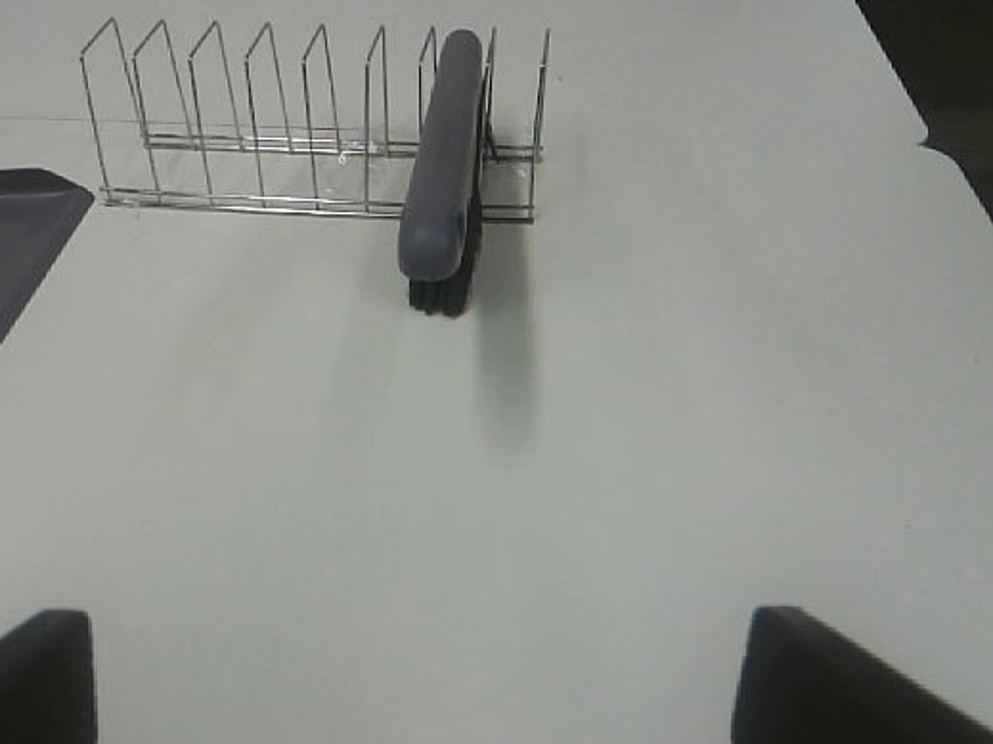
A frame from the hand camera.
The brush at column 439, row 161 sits 40.2 centimetres from the gripper's fingertips.
